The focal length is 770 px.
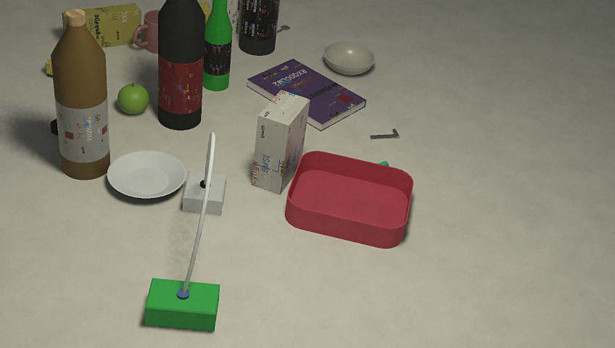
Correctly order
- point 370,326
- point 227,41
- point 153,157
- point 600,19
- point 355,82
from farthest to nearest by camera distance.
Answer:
point 600,19 → point 355,82 → point 227,41 → point 153,157 → point 370,326

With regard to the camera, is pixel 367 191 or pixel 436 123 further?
pixel 436 123

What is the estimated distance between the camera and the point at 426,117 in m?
1.71

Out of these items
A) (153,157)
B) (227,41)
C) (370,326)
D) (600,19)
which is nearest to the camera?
(370,326)

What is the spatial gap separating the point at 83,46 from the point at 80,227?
0.30 m

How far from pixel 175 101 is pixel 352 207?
0.41 metres

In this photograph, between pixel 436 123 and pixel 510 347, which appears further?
pixel 436 123

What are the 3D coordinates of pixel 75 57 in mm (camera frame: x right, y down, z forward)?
(-378, -189, 1254)

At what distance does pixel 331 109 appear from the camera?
1.65m

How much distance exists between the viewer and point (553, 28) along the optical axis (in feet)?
7.04

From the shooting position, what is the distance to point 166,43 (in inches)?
56.76

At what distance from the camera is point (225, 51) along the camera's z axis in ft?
5.36

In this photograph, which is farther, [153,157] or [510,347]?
[153,157]

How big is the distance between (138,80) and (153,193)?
0.39 meters

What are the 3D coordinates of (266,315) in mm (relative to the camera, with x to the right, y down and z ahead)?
(-64, 220, 1200)

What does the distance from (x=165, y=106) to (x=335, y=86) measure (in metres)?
0.40

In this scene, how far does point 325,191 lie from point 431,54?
2.132ft

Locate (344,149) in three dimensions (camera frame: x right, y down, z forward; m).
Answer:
(0.075, -0.049, 1.572)

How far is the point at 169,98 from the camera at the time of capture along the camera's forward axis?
4.961 ft

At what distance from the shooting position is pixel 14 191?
4.441ft

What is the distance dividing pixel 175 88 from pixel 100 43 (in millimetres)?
368

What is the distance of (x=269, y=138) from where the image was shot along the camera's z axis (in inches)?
53.87

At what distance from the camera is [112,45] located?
1.78m
